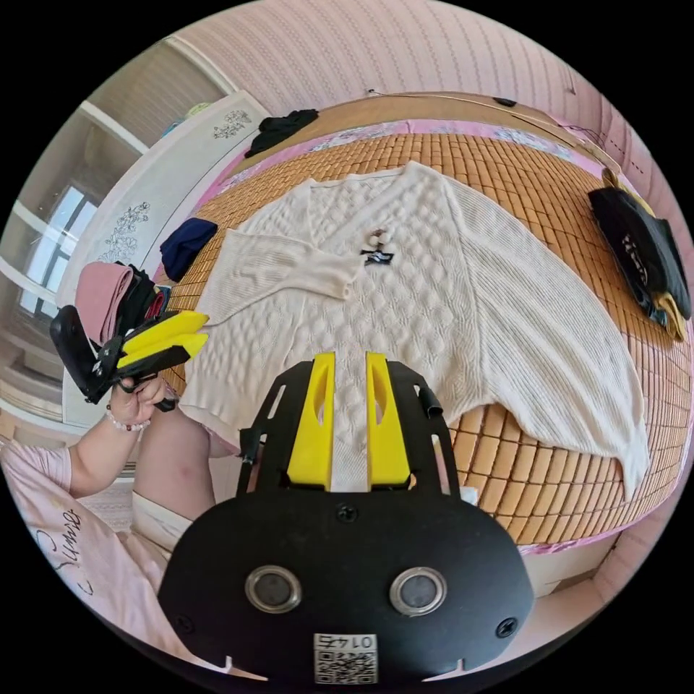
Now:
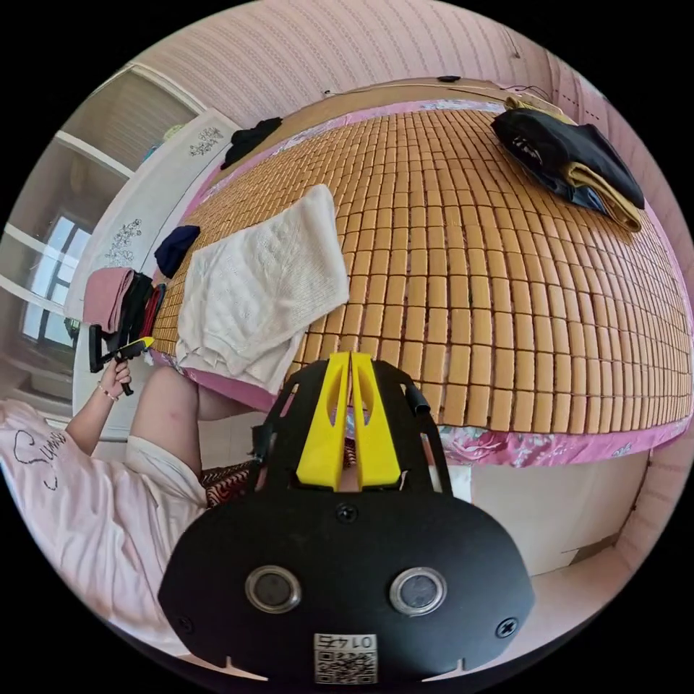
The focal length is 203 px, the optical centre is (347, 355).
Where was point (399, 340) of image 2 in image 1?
[510, 478]
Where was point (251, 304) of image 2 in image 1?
hidden
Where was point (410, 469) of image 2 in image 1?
on the gripper
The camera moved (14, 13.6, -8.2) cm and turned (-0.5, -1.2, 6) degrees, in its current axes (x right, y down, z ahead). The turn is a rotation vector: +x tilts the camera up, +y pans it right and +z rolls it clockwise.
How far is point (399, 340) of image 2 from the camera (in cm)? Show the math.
Match in image 1: (510, 478)
Lens distortion: too large to triangulate
Estimated depth ≈ 23.9 cm
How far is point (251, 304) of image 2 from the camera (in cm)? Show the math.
Match in image 1: hidden, so can't triangulate
Estimated depth ≈ 34.6 cm
